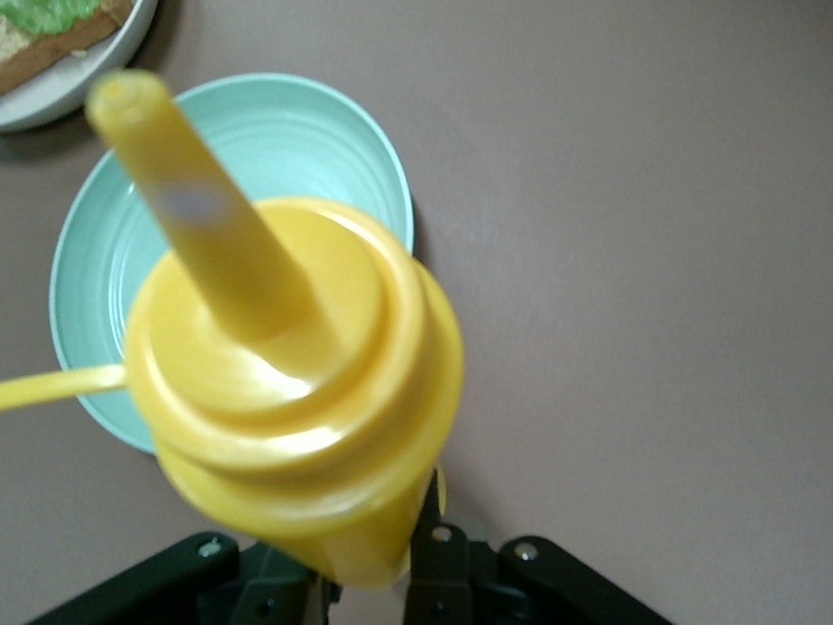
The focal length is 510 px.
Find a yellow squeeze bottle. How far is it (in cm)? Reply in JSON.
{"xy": [293, 348], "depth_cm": 5.9}
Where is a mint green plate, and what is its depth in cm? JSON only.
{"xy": [288, 136], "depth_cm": 27.5}
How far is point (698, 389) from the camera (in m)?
0.21
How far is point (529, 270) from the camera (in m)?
0.24
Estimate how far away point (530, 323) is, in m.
0.23
